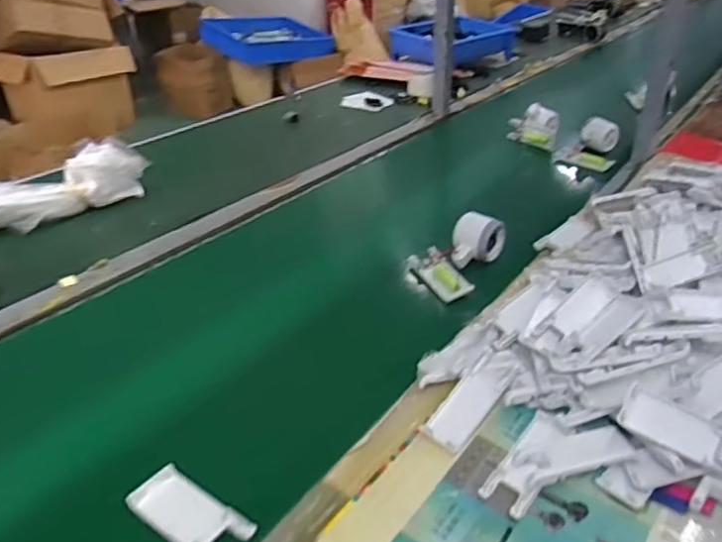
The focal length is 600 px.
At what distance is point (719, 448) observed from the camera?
449 mm

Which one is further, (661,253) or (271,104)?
(271,104)

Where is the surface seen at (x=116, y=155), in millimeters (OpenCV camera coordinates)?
(-342, -167, 921)

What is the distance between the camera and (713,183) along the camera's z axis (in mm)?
789

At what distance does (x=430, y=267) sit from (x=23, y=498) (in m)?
0.500

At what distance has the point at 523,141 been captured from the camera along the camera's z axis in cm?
113.9

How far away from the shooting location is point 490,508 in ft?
1.547

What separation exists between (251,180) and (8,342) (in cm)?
65.0

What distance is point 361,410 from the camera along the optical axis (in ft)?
2.611

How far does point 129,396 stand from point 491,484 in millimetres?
468

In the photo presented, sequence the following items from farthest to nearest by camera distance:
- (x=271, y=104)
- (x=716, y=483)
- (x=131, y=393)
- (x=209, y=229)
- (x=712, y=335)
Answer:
1. (x=271, y=104)
2. (x=209, y=229)
3. (x=131, y=393)
4. (x=712, y=335)
5. (x=716, y=483)

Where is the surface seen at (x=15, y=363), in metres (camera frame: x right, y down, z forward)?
(-0.356, 0.096, 0.700)

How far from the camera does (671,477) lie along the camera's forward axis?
1.513ft

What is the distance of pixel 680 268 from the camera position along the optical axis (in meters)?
0.634

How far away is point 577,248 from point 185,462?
549 millimetres

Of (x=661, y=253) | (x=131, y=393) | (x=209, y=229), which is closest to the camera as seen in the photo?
(x=661, y=253)

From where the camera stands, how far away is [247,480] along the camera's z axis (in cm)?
77.2

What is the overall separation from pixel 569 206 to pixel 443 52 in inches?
15.73

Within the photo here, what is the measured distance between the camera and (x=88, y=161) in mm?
906

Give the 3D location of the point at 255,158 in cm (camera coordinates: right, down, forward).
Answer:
(-20.7, -23.0, 126.1)

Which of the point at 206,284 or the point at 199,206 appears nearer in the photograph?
the point at 206,284

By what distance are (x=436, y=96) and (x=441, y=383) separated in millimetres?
809

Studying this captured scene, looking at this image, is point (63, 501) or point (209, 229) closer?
point (63, 501)
